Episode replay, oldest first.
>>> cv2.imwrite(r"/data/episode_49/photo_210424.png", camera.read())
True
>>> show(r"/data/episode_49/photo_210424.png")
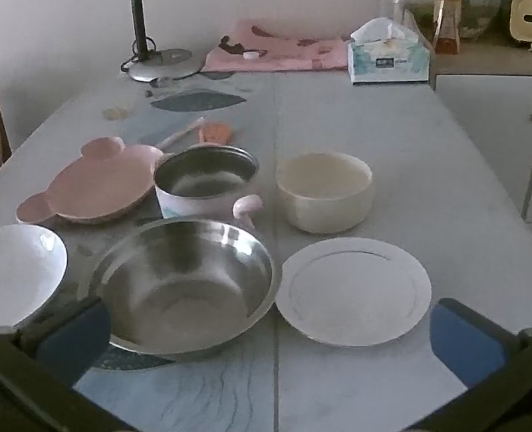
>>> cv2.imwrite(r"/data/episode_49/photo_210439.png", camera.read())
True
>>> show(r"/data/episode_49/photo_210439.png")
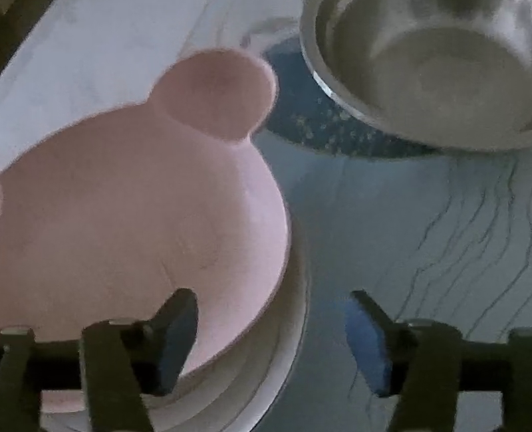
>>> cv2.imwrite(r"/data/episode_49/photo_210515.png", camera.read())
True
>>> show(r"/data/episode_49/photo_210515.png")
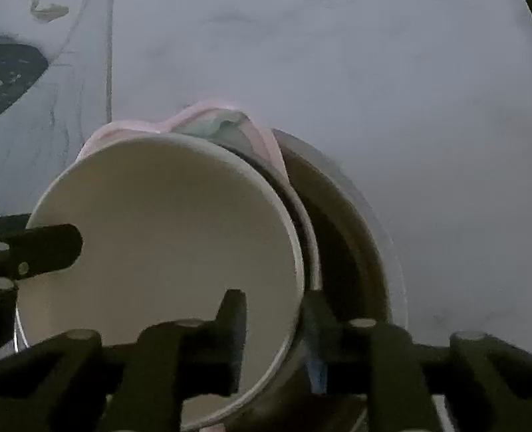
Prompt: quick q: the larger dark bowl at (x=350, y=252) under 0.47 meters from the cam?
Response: Yes.

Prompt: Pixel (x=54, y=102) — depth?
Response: The distance from the camera to pixel (x=54, y=102) is 0.334 meters.

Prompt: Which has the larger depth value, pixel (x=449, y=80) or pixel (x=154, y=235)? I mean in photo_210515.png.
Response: As for pixel (x=449, y=80) and pixel (x=154, y=235), the farther away is pixel (x=449, y=80).

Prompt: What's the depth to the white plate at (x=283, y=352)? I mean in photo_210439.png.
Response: Seen from the camera, the white plate at (x=283, y=352) lies at a depth of 0.214 meters.

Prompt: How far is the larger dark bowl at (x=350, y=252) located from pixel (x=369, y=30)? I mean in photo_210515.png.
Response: The direct distance between the larger dark bowl at (x=350, y=252) and pixel (x=369, y=30) works out to 0.164 meters.

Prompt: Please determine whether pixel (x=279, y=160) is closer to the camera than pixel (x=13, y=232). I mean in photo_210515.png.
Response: No.

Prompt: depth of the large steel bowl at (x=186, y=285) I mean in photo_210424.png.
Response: In camera coordinates, the large steel bowl at (x=186, y=285) has a depth of 0.519 meters.

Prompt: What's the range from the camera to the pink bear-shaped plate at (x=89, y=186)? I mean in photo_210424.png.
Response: The pink bear-shaped plate at (x=89, y=186) has a depth from the camera of 0.682 meters.

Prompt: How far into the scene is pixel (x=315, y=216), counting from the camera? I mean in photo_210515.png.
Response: Seen from the camera, pixel (x=315, y=216) lies at a depth of 0.228 meters.

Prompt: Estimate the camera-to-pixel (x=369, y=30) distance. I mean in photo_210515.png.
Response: Pixel (x=369, y=30) appears at a camera distance of 0.306 meters.

